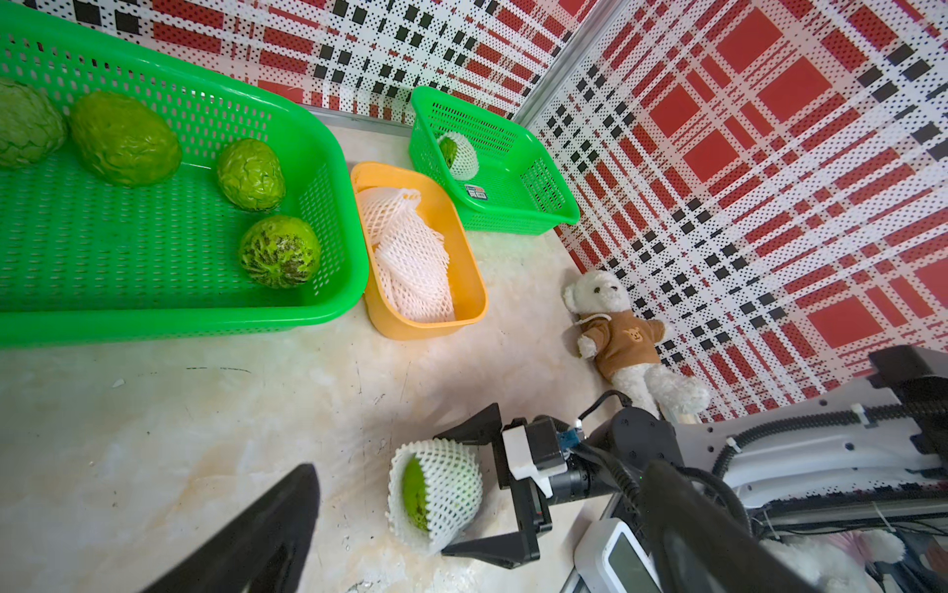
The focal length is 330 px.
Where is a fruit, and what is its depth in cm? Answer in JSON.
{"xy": [130, 147], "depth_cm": 29.0}
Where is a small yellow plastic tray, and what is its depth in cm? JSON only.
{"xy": [370, 174], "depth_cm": 47.0}
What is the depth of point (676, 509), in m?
0.08
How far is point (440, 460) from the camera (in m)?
0.31
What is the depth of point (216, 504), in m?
0.26
